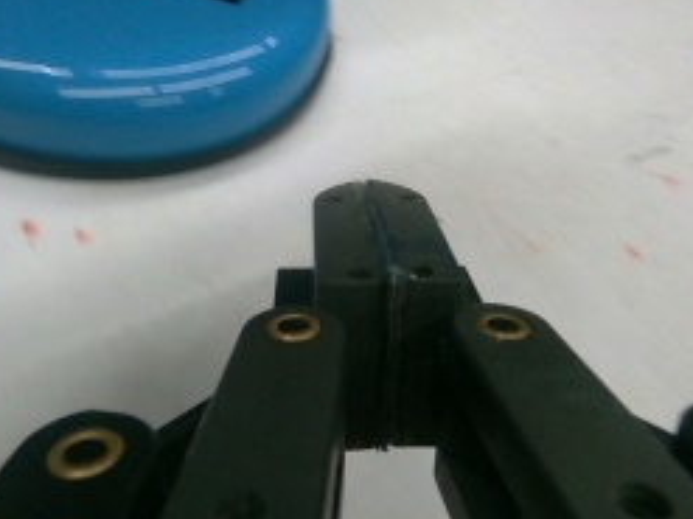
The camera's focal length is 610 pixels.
### Give the depth of the surface at (486, 357) relative to the camera. A rough figure will do.
71 mm

### Which has the larger distance to the camera, the surface at (124, 180) or the surface at (657, 119)?
The surface at (657, 119)

### Of the surface at (391, 209) and the surface at (127, 105), which one is farther from the camera?
The surface at (127, 105)

### Depth check: which is nearer the camera, the surface at (175, 35) or the surface at (332, 245)?
The surface at (332, 245)

